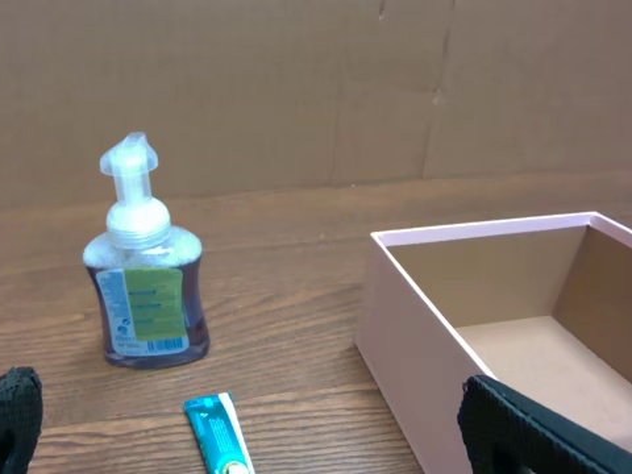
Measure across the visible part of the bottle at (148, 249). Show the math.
True span ≈ 7.7 cm
Edges: (86, 264), (197, 239)
Span in the image = sqrt((197 - 86)^2 + (264 - 239)^2) = 114 px
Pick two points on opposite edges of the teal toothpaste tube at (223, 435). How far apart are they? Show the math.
True span ≈ 2.7 cm
Edges: (199, 444), (240, 430)
Span in the image = sqrt((240 - 199)^2 + (444 - 430)^2) = 43 px
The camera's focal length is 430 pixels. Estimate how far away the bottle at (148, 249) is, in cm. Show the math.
Depth = focal length * true span / span in the image = 430 * 7.7 / 114 = 29.0 cm
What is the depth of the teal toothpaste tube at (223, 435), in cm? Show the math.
Depth = focal length * true span / span in the image = 430 * 2.7 / 43 = 27.0 cm
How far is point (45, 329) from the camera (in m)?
0.371
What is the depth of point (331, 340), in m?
0.357
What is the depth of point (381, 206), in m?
0.583
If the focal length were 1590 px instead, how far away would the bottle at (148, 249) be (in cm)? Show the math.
Depth = focal length * true span / span in the image = 1590 * 7.7 / 114 = 107.4 cm
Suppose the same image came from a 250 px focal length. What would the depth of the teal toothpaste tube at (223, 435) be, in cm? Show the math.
Depth = focal length * true span / span in the image = 250 * 2.7 / 43 = 15.7 cm
